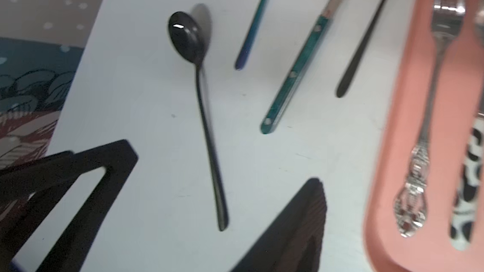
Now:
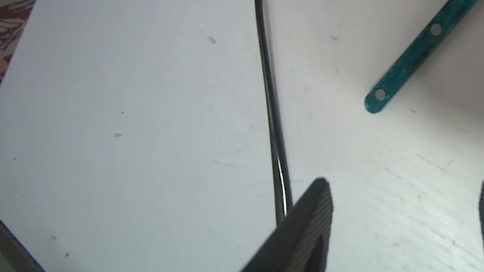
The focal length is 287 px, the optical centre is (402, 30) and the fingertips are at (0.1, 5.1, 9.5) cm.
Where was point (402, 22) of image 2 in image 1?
[278, 75]
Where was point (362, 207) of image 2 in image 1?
[267, 197]
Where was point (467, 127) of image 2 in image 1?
[318, 128]
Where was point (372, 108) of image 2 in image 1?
[264, 131]
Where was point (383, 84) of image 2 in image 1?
[269, 114]
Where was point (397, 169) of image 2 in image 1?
[284, 165]
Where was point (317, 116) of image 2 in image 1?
[237, 146]
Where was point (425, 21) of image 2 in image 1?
[287, 72]
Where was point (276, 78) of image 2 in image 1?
[212, 129]
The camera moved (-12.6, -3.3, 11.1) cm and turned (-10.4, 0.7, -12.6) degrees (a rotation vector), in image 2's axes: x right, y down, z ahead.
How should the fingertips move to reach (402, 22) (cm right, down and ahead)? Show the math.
Match in image 1: (278, 75)
Lens distortion: small
Without the rotation = (278, 75) rotated by (10.4, -0.7, 12.6) degrees = (273, -5)
Disparity in x = 273 − 402 = -129 px
Pixels from centre = 273 − 402 = -129 px
Depth = (focal length × move right − pixels from centre × move ahead) ÷ disparity = (287 × (-12.6) − (-129) × 11.1) ÷ (-129) = (-3616.2 − (-1431.9)) ÷ (-129) = -2184.3 ÷ (-129) = 16.9 cm
Right of the camera = (x − centre x) × depth ÷ focal length = (402 − 402) × 16.9 ÷ 287 = 0.0 cm
Down from the camera = (y − centre y) × depth ÷ focal length = (22 − 30) × 16.9 ÷ 287 = -0.5 cm
From the fingertips = (right, down, depth) − fingertips = (0.0, -0.5, 16.9) − (0.1, 5.1, 9.5) = (-0.1, -5.6, 7.4) cm
Would the fingertips close on that exact spot? no
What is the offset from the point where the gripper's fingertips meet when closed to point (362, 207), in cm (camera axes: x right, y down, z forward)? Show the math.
Match in image 1: (267, 197)
Lens distortion: small
Without the rotation = (267, 197) rotated by (10.4, -0.7, 12.6) degrees = (247, 104)
Disparity in x = 247 − 362 = -115 px
Pixels from centre = 247 − 402 = -155 px
Depth = (focal length × move right − pixels from centre × move ahead) ÷ disparity = (287 × (-12.6) − (-155) × 11.1) ÷ (-115) = (-3616.2 − (-1720.5)) ÷ (-115) = -1895.7 ÷ (-115) = 16.5 cm
Right of the camera ≈ -2.3 cm
Down from the camera ≈ 9.5 cm
From the fingertips = (right, down, depth) − fingertips = (-2.3, 9.5, 16.5) − (0.1, 5.1, 9.5) = (-2.4, 4.4, 7.0) cm
Would the fingertips close on that exact spot? no
